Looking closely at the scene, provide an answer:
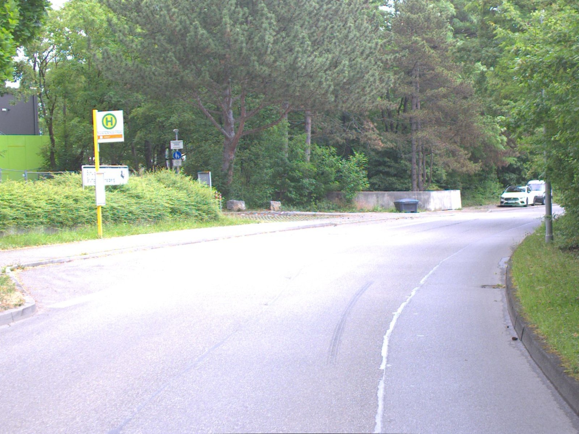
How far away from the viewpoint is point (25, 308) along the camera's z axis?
1440 cm

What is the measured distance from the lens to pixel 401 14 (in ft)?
236

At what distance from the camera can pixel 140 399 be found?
907 centimetres

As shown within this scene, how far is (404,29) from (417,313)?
58829 millimetres

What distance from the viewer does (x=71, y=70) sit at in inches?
2877

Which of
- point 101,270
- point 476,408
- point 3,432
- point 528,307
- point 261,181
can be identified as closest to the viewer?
point 3,432

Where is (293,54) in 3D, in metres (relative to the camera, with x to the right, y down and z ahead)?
(0.17, -7.04, 54.04)

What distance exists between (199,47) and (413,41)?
20.0m

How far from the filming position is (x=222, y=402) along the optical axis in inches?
353

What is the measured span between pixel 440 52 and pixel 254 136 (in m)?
11.3

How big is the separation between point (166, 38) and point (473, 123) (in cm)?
2018

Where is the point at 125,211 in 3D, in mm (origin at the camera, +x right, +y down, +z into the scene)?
(-4858, -170, 36720)

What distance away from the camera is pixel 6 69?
45.3 feet

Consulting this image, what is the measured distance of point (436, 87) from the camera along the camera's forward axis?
70.0 metres

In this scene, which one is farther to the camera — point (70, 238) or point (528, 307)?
point (70, 238)

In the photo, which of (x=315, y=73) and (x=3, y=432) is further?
(x=315, y=73)

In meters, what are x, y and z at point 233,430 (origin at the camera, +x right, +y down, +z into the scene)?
(-0.36, 1.36, 7.99)

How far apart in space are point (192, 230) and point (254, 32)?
671 inches

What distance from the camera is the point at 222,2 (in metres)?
52.7

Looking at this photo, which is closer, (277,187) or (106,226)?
(106,226)

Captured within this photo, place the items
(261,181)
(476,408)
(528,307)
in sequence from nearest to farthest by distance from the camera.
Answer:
(476,408) → (528,307) → (261,181)

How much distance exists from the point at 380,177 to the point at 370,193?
12.6 meters

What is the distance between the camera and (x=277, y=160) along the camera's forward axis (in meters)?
59.5
